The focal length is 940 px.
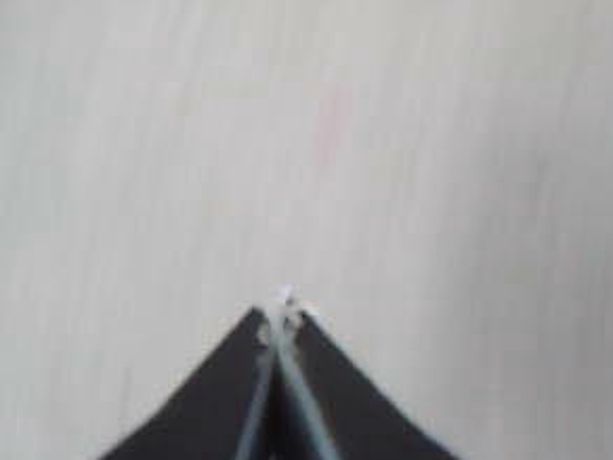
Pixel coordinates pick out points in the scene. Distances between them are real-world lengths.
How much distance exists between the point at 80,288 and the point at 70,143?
60 millimetres

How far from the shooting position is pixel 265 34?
15.97 inches

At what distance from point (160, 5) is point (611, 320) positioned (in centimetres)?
22.7

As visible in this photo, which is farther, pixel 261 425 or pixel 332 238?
pixel 332 238

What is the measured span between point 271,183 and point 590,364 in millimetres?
141

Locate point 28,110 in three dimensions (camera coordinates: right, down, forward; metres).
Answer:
(-0.113, -0.049, 0.379)

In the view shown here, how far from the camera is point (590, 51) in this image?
422 millimetres

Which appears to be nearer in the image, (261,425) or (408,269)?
(261,425)

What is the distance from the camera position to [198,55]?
0.398m

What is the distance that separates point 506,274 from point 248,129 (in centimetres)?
11.9

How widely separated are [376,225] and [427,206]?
0.075 feet

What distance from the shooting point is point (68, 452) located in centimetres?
33.8

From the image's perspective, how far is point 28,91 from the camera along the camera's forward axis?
382mm

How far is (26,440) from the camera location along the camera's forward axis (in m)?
0.337

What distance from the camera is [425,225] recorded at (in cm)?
38.4

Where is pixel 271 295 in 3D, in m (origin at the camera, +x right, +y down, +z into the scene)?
(-0.013, 0.025, 0.365)

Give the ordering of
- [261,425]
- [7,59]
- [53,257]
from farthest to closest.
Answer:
[7,59], [53,257], [261,425]

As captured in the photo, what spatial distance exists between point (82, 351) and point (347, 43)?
17.2cm

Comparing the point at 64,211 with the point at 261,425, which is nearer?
the point at 261,425

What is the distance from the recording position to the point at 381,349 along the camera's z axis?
1.192 ft

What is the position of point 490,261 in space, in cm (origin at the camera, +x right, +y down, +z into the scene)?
(7.3, 1.2, 38.1)

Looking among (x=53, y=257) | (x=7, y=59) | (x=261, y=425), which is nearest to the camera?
(x=261, y=425)

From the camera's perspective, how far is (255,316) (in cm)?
13.3
